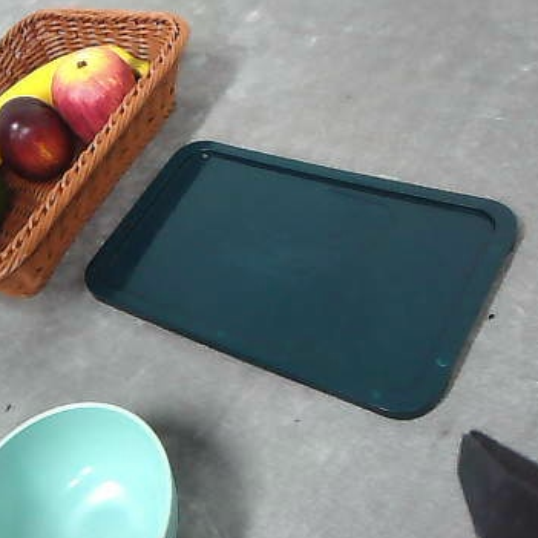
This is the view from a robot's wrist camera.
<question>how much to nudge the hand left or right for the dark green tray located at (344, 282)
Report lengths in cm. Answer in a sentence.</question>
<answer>The TCP must translate sideways to align with the dark green tray located at (344, 282), by 8.9 cm right.</answer>
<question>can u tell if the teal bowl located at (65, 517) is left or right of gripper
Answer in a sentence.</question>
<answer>To center on the teal bowl located at (65, 517), the arm must translate left.</answer>
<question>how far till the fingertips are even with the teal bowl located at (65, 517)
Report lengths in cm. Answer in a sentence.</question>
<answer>Along the tool axis, the teal bowl located at (65, 517) sits beyond the tool tip by 22.0 cm.</answer>
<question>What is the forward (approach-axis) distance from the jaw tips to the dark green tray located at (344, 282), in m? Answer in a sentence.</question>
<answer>Looking down the gripper's axis, the fingertips are behind the dark green tray located at (344, 282) by 0.312 m.</answer>
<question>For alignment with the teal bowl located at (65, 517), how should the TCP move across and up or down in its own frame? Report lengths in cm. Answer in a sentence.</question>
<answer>The sideways and vertical offset from the gripper's axis to the teal bowl located at (65, 517) is 8.1 cm left and 19.5 cm down.</answer>
